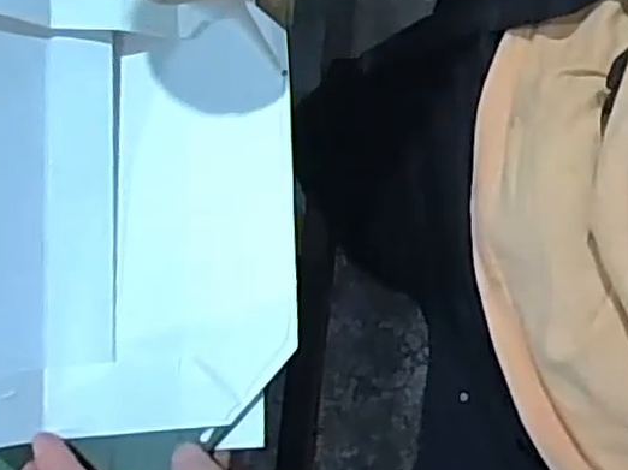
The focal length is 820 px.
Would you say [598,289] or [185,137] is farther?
[185,137]

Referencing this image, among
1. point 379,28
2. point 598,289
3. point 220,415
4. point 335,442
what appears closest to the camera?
point 598,289

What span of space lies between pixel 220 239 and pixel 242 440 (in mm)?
94

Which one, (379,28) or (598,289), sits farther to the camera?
(379,28)

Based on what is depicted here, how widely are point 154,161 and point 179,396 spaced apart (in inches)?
4.45

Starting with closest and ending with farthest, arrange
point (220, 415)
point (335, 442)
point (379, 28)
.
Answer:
point (220, 415) → point (335, 442) → point (379, 28)

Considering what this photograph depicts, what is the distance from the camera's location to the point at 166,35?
1.361 feet

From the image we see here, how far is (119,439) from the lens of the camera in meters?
0.382

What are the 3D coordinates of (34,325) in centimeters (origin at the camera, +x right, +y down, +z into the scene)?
(-12.4, 4.0, 38.6)

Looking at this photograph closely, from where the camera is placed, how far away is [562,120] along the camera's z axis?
32.8cm

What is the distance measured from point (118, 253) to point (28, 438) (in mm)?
89

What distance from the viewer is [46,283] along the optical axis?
0.394m

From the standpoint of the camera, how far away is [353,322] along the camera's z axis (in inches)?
43.02

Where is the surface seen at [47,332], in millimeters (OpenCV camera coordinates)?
(-119, 43, 388)

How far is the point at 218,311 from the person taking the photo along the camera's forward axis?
393mm

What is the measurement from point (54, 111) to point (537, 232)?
23.4cm

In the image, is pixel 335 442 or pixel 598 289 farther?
pixel 335 442

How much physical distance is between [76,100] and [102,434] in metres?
0.156

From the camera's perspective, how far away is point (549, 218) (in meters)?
0.328

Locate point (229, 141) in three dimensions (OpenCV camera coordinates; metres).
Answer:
(-0.042, -0.047, 0.409)

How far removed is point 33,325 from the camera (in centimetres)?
38.6

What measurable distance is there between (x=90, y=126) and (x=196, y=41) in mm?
67

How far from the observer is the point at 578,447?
336 millimetres
